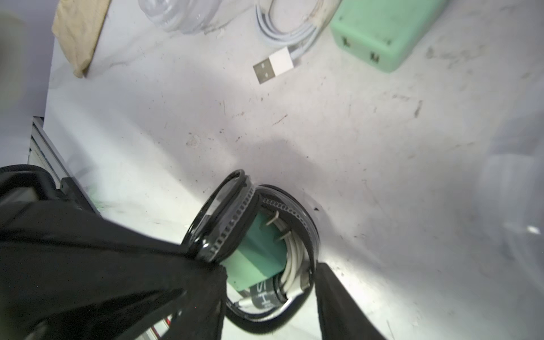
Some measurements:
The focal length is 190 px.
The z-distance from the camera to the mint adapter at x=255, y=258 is 4.5 in.
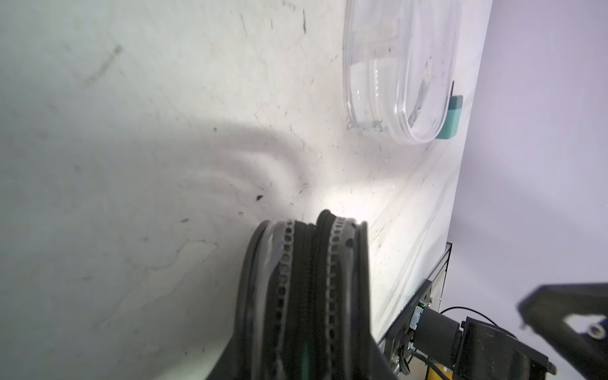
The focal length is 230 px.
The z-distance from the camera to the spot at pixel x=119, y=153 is 2.5 in.
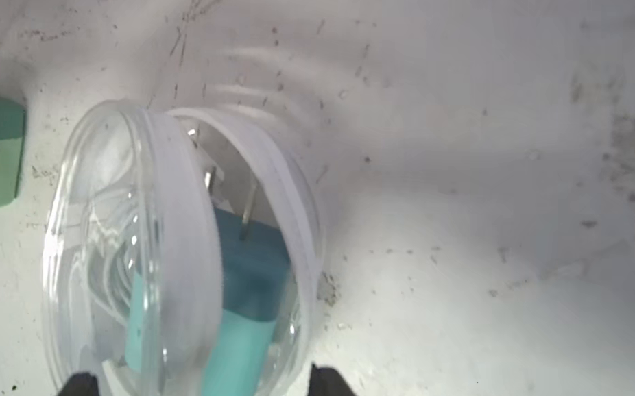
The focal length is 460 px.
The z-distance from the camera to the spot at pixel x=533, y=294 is 5.4 in.
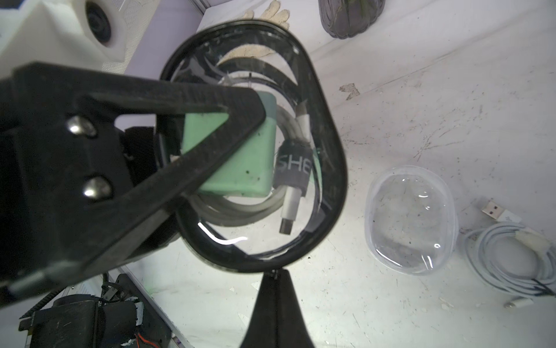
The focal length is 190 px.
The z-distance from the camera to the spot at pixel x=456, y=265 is 7.7 in.
